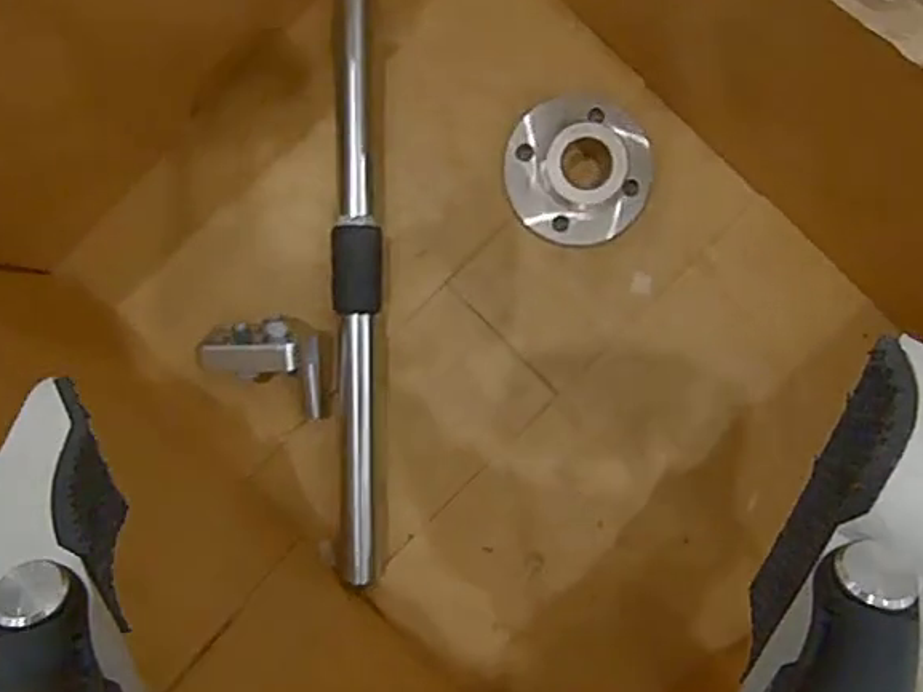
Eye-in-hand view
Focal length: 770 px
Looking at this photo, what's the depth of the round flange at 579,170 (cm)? Around 29.6 cm.
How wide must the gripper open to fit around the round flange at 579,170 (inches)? 2.3 in
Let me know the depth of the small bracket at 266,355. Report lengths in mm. Roughly 284 mm.
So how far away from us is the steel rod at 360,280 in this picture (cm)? Roughly 28.6 cm from the viewpoint.
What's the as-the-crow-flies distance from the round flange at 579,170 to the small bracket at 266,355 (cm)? 13.8 cm or so.
